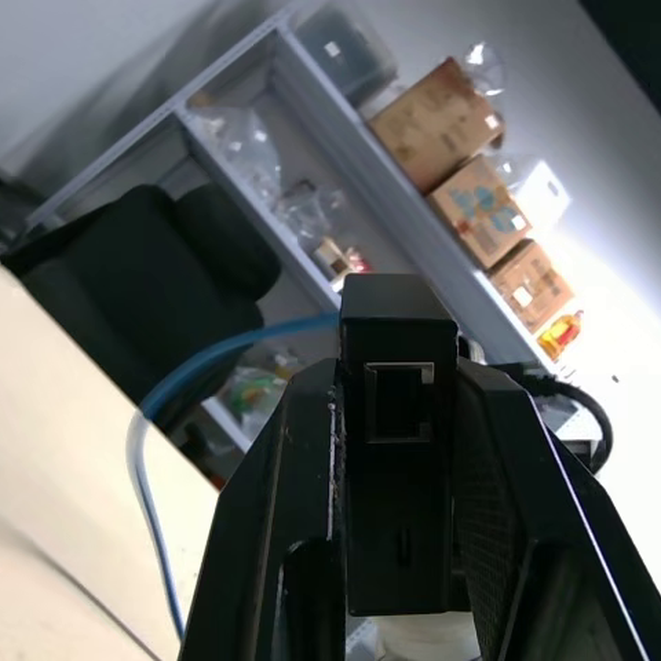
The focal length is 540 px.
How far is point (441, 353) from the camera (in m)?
0.091
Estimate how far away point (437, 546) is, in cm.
9.8
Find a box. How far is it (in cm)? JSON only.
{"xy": [397, 467], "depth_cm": 9.4}
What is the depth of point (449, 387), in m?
0.092
